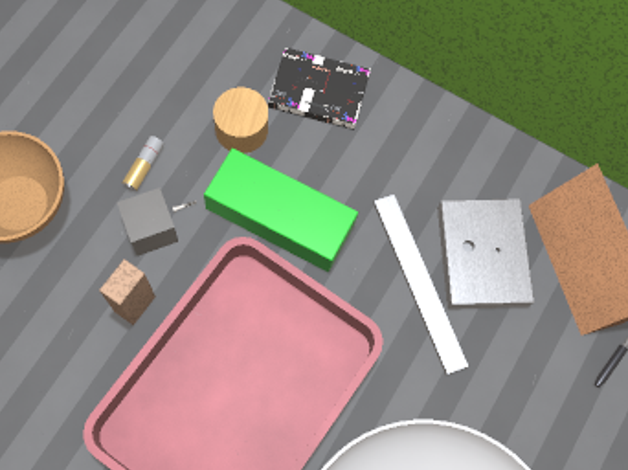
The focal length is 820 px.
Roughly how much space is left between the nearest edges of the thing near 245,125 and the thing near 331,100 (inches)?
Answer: 0.3
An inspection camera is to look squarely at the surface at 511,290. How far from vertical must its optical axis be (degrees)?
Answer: 0
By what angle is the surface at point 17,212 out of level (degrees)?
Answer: 0
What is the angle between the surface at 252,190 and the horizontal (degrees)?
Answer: 0
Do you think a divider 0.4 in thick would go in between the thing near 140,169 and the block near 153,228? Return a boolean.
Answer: true
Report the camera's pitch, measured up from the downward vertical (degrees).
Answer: 19
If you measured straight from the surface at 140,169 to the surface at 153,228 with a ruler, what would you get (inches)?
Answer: 2.7
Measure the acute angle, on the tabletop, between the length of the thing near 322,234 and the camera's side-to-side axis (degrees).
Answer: 28
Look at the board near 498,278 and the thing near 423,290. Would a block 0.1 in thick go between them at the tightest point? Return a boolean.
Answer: true
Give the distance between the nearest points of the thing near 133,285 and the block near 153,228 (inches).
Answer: 1.0
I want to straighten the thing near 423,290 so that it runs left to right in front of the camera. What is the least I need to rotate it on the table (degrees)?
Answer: 69
